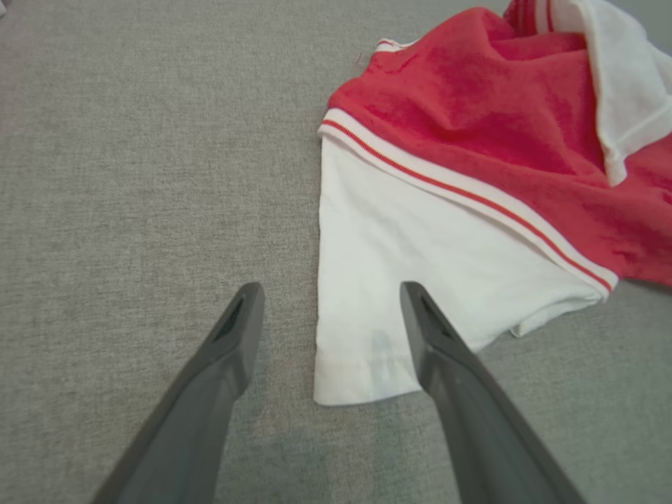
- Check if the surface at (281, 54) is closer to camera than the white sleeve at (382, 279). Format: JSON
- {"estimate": false}
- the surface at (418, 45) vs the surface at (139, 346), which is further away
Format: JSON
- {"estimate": "surface at (418, 45)"}
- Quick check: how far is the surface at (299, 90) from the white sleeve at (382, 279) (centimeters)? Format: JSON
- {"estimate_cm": 11.9}
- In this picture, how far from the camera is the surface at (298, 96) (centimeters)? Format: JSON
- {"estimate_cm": 18.9}
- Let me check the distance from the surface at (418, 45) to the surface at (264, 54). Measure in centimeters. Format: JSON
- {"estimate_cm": 8.9}
